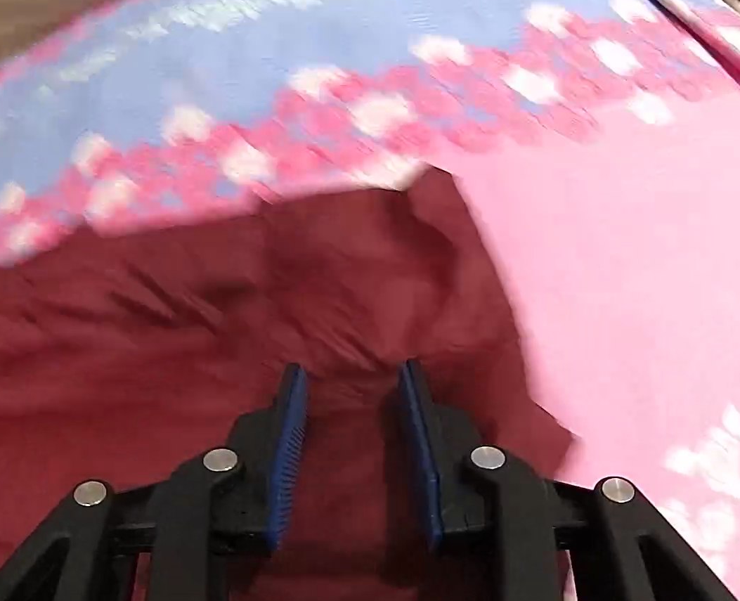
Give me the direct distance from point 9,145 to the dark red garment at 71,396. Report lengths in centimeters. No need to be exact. 37 cm
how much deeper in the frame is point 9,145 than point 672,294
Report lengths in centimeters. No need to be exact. 15 cm
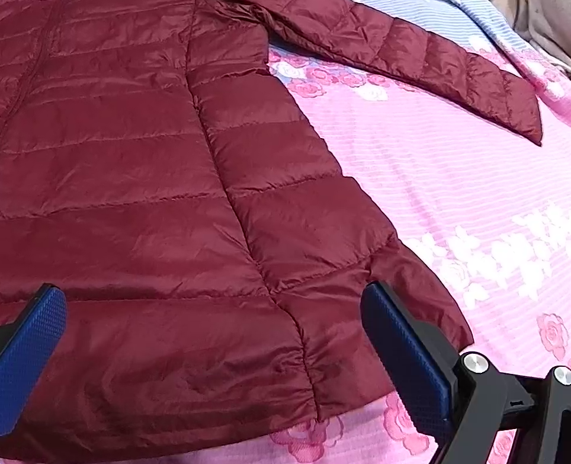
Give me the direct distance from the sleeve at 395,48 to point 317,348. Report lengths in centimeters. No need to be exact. 42 cm
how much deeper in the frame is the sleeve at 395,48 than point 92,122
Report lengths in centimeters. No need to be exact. 18 cm
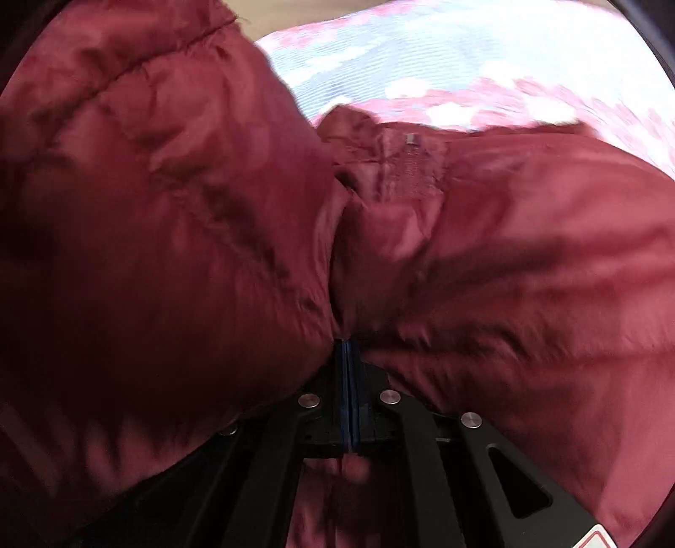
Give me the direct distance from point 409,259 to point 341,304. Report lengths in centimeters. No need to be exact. 3 cm
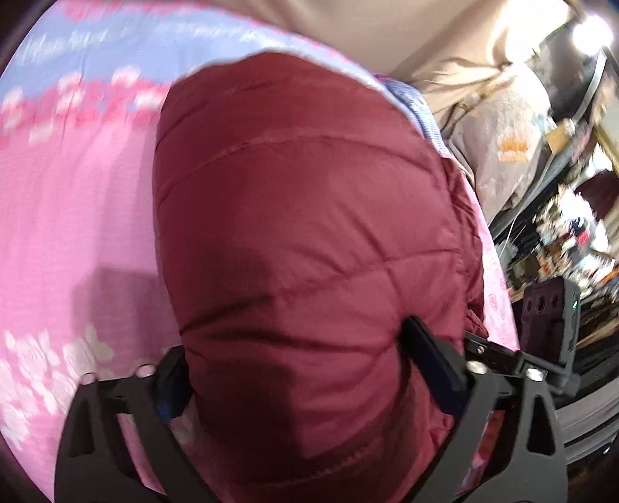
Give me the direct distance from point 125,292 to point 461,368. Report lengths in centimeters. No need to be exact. 17 cm
